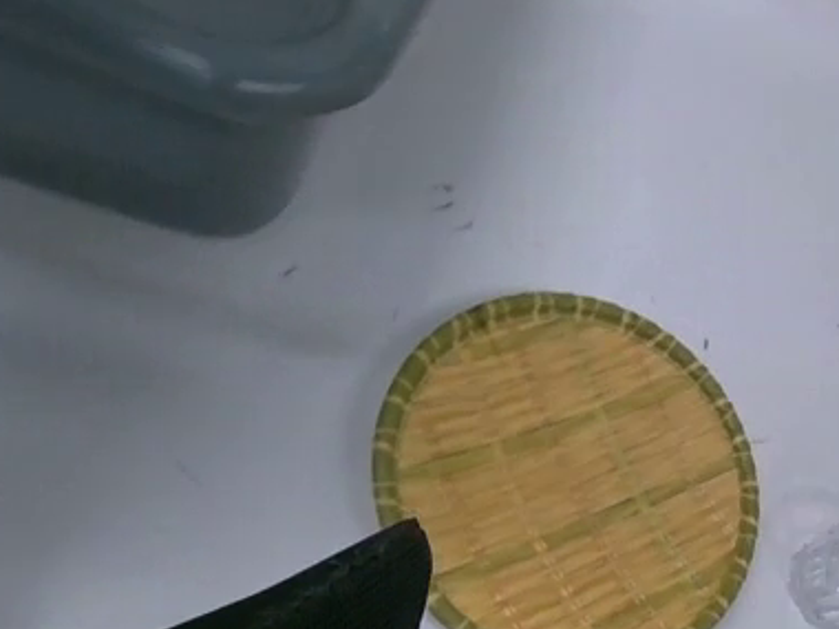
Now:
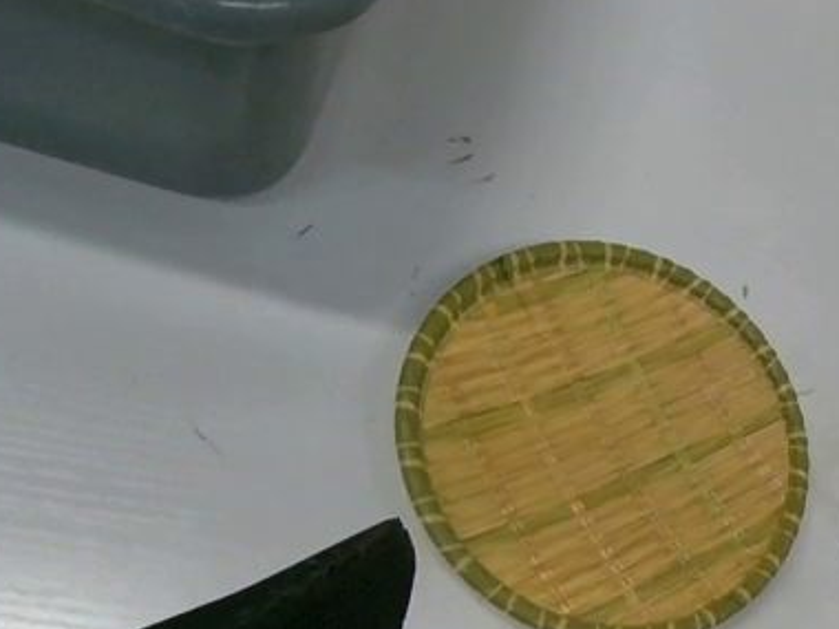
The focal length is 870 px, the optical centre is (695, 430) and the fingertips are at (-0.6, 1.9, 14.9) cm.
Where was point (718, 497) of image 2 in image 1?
[673, 541]
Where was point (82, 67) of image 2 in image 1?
[85, 118]
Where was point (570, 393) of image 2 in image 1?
[538, 437]
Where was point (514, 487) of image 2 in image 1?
[482, 526]
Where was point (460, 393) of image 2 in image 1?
[434, 435]
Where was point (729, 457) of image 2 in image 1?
[685, 503]
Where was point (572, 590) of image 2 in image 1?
[533, 626]
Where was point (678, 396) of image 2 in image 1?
[639, 442]
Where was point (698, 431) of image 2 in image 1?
[657, 477]
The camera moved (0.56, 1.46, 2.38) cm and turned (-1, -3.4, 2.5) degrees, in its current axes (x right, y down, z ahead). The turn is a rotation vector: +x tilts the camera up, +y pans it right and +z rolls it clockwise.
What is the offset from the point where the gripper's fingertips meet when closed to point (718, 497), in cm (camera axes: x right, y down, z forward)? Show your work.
Match in image 1: (673, 541)
Lens distortion: small
Corrected for the turn = (673, 541) rotated by (1, 3.4, -2.5) degrees = (729, 525)
Parallax in y = 525 − 497 = 28 px
Pixels from centre = 525 − 430 = 95 px
Depth = (focal length × move down − pixels from centre × move ahead) ÷ parallax = (870 × 1.46 − 95 × 2.38) ÷ 28 = (1270.2 − 226.1) ÷ 28 = 1044.1 ÷ 28 = 37.3 cm
Right of the camera = (x − centre x) × depth ÷ focal length = (718 − 695) × 37.3 ÷ 870 = 1.0 cm
Down from the camera = (y − centre y) × depth ÷ focal length = (497 − 430) × 37.3 ÷ 870 = 2.9 cm
From the fingertips = (right, down, depth) − fingertips = (1.0, 2.9, 37.3) − (-0.6, 1.9, 14.9) = (1.6, 1.0, 22.4) cm
Would the fingertips close on that exact spot? no
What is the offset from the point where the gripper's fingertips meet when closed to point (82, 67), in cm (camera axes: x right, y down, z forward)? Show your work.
Match in image 1: (85, 118)
Lens distortion: small
Corrected for the turn = (85, 118) rotated by (1, 3.4, -2.5) degrees = (143, 138)
Parallax in y = 138 − 67 = 71 px
Pixels from centre = 138 − 430 = -292 px
Depth = (focal length × move down − pixels from centre × move ahead) ÷ parallax = (870 × 1.46 − (-292) × 2.38) ÷ 71 = (1270.2 − (-694.96)) ÷ 71 = 1965.16 ÷ 71 = 27.7 cm
Right of the camera ≈ -19.8 cm
Down from the camera ≈ -11.7 cm
From the fingertips = (right, down, depth) − fingertips = (-19.8, -11.7, 27.7) − (-0.6, 1.9, 14.9) = (-19.2, -13.6, 12.8) cm
Would the fingertips close on that exact spot? no
